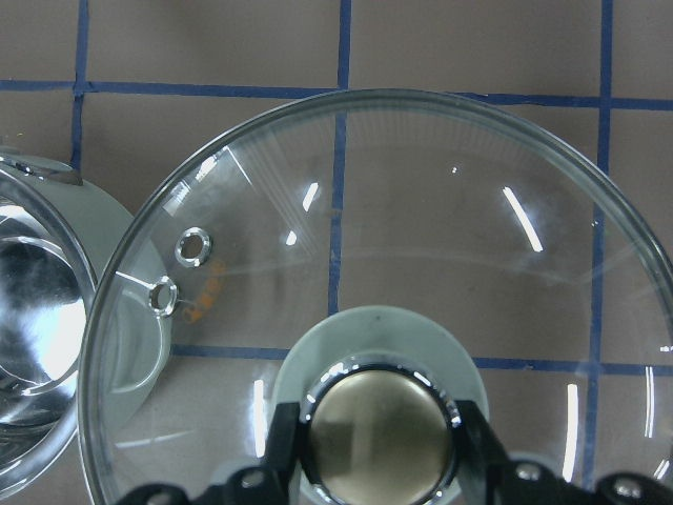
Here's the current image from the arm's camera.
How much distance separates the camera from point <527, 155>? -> 19.9cm
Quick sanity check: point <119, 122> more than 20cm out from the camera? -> yes
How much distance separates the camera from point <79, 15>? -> 44.5cm
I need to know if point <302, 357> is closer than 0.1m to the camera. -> no
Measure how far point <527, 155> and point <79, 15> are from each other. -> 43.7cm
